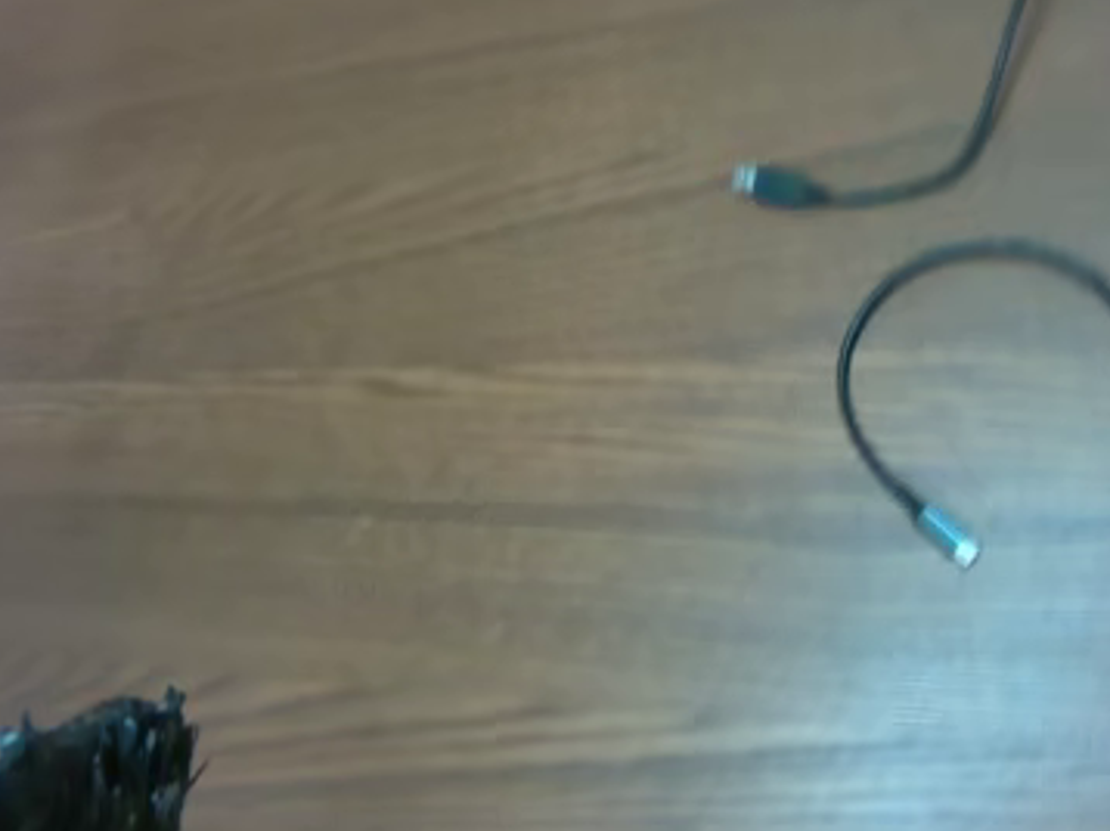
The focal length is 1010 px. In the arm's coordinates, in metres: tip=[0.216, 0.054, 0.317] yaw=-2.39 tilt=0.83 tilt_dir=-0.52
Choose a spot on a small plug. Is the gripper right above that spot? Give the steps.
Small plug: pixel (773, 187)
Spot straight below the gripper: (950, 757)
Offset right in the picture ~ -0.063 m
Offset up in the picture ~ 0.264 m
Picture right, in the arm's axes = (cos(yaw), sin(yaw)) = (cos(-2.39), sin(-2.39)) = (-0.731, -0.683)
Picture up, in the arm's axes = (-sin(yaw), cos(yaw)) = (0.683, -0.731)
Move = offset right * picture right + offset up * picture up = -0.063 * (-0.731, -0.683) + 0.264 * (0.683, -0.731) = (0.226, -0.150) m
Goal = tip + move = (0.216, 0.054) + (0.226, -0.150) = (0.442, -0.096) m
Length of the move = sqrt(0.226**2 + (-0.150)**2) = 0.271 m
Lined up (within 0.02 m)? 0.271 >= 0.02, so no
